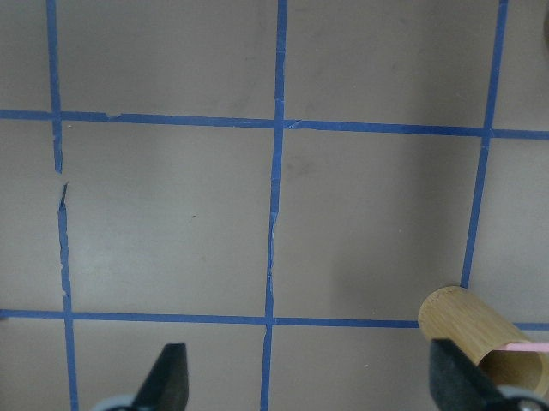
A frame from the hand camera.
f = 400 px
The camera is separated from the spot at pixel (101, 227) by 0.467 m.
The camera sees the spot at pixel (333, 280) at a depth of 0.487 m.
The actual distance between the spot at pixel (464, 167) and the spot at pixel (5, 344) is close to 0.598 m.
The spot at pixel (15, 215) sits 0.461 m from the camera.
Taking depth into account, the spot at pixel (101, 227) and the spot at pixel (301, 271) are 0.242 m apart.
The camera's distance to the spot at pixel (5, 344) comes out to 0.494 m.
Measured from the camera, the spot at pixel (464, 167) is 0.464 m away.
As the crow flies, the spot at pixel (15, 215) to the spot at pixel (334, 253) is 0.377 m.
